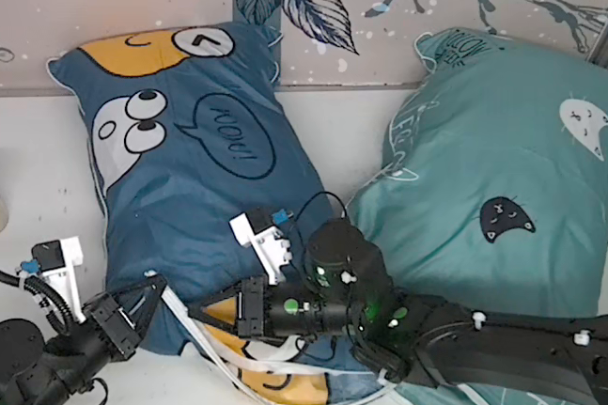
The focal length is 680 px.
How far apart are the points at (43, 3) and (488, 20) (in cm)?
76.1
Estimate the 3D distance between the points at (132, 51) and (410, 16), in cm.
48.1
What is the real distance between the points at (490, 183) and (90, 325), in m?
0.542
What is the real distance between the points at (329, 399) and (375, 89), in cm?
60.6
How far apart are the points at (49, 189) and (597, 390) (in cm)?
84.4
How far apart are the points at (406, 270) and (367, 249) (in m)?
0.245
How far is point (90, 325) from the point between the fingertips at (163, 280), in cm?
10.3
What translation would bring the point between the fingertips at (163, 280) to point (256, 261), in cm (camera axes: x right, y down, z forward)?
10.4, -2.5, -2.4
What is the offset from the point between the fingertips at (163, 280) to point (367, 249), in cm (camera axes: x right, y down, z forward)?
20.6, -5.3, -12.0
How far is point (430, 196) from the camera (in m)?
0.911
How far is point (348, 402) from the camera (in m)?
0.843
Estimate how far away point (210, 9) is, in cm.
116.4
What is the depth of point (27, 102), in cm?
123.0
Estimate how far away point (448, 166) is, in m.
0.923
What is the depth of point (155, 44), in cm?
108.9
